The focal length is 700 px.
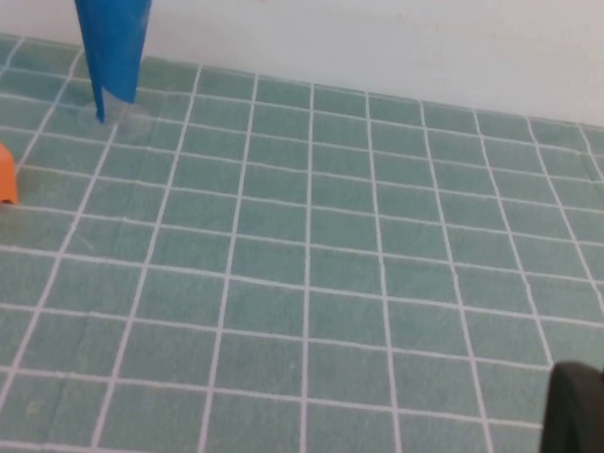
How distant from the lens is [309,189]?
0.514 metres

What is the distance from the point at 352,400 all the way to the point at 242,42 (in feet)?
1.128

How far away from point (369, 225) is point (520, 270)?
0.109m

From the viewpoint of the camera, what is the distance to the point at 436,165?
56.7cm

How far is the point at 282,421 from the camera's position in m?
0.369

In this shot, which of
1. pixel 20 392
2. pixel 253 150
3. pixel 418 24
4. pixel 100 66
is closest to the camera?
pixel 20 392

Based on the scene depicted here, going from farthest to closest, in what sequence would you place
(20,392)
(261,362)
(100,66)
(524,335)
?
(100,66), (524,335), (261,362), (20,392)

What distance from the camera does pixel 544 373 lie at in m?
0.425

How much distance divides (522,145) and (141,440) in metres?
0.418

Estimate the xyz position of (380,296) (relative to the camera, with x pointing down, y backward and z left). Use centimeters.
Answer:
(4.5, -44.7, -5.0)

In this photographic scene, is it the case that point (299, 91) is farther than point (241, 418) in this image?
Yes

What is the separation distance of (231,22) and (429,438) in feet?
1.245

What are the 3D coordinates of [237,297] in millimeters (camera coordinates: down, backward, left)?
(43, -425, 39)

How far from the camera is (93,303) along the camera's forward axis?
403 mm

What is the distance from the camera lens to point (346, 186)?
0.525 meters

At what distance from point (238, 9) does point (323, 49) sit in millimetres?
79

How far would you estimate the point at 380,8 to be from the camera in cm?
58.2

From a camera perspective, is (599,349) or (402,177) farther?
(402,177)

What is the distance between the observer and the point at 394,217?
1.668 ft

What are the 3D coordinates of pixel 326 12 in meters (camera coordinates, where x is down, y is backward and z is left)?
(-0.179, -0.585, -0.021)

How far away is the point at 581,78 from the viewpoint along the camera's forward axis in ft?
2.052

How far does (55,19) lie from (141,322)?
0.318 m
